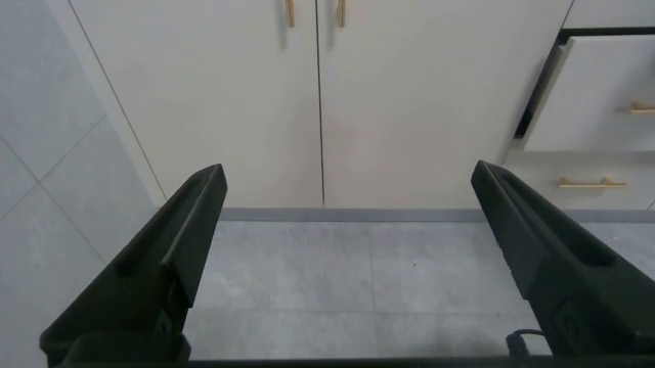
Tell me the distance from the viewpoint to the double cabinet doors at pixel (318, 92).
The double cabinet doors at pixel (318, 92) sits about 66 centimetres away.
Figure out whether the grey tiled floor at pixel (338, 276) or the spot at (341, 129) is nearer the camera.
The nearer one is the spot at (341, 129).
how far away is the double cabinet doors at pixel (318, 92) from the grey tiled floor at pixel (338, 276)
~48 centimetres
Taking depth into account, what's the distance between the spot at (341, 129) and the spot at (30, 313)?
I get 63 centimetres.
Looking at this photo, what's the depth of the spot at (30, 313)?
It's roughly 52 centimetres from the lens.
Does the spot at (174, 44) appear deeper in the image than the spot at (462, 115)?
No.
